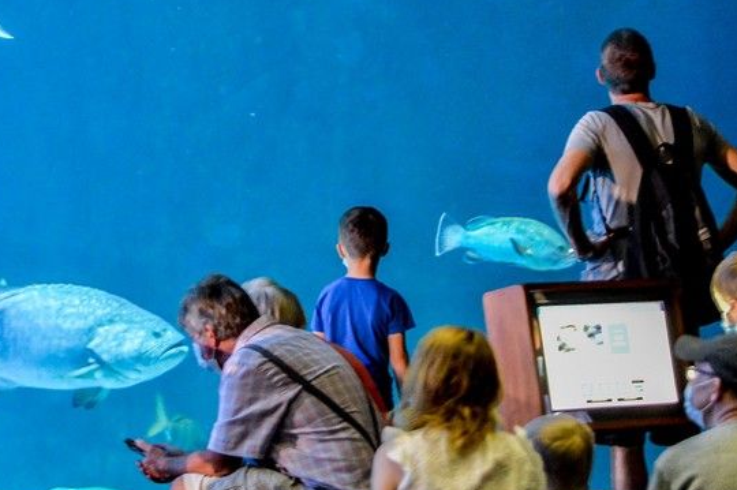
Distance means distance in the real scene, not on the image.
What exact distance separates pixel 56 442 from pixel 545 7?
42.9 feet

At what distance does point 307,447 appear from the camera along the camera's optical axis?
3734 millimetres

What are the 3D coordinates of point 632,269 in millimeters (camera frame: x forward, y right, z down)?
(4236, 762, 71)

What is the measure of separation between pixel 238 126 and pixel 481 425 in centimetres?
2845

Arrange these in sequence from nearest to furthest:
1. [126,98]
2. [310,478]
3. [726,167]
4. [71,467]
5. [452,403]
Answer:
1. [452,403]
2. [310,478]
3. [726,167]
4. [71,467]
5. [126,98]

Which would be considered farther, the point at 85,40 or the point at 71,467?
the point at 85,40

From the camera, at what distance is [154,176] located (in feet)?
109

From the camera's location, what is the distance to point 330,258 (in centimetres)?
3137

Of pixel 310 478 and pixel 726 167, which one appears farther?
pixel 726 167

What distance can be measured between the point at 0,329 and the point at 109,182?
2282cm

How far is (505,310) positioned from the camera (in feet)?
12.8

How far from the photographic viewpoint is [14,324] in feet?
36.8

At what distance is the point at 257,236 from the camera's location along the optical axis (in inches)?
1261

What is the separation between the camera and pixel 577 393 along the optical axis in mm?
3801

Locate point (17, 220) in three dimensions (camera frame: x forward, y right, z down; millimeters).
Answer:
(35322, -8484, -593)

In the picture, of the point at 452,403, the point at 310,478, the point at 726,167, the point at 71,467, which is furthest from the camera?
the point at 71,467

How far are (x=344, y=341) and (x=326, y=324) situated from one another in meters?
0.09

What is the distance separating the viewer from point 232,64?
33.3m

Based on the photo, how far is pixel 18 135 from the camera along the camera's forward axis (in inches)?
1451

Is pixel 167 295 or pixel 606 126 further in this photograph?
pixel 167 295

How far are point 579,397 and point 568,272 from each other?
543 inches

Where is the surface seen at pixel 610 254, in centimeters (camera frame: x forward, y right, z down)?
(428, 71, 3)

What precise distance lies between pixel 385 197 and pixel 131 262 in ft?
18.7
